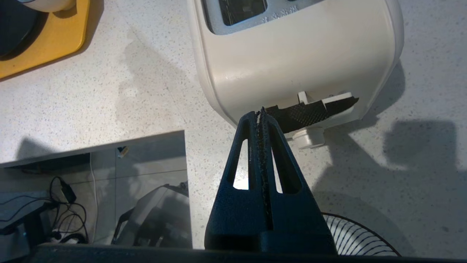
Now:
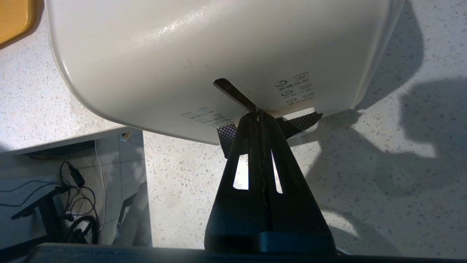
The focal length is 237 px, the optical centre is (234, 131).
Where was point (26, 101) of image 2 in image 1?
[71, 110]
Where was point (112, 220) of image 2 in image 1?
[102, 237]
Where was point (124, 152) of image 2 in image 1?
[120, 167]
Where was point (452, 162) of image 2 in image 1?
[430, 159]
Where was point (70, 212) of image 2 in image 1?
[57, 229]
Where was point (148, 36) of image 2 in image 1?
[271, 65]
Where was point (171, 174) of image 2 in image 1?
[210, 171]
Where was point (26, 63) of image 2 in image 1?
[73, 77]
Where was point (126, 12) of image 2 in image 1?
[259, 52]
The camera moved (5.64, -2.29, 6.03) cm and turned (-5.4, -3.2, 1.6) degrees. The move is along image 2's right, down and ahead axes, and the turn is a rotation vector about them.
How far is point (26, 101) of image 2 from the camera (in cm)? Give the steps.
In image 1: (71, 110)
Lens distortion: small
Corrected for the turn = (71, 110) rotated by (5.4, 3.2, -1.6) degrees = (87, 93)
Parallax in x = 87 - 26 = 61 px
Pixels from centre = 87 - 234 = -147 px
Depth = (focal length × move right - pixels from centre × move ahead) / parallax = (237 × 5.64 - (-147) × 6.03) / 61 = (1336.68 - (-886.41)) / 61 = 2223.09 / 61 = 36.4 cm
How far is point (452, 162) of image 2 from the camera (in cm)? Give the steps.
In image 1: (430, 159)
Lens distortion: small
Corrected for the turn = (430, 159) rotated by (5.4, 3.2, -1.6) degrees = (453, 131)
Parallax in y = 131 - 162 = -31 px
Pixels from centre = 131 - 131 = 0 px
Depth = (focal length × move down - pixels from centre × move ahead) / parallax = (237 × (-2.29) - 0 × 6.03) / (-31) = (-542.73 - 0) / (-31) = -542.73 / (-31) = 17.5 cm
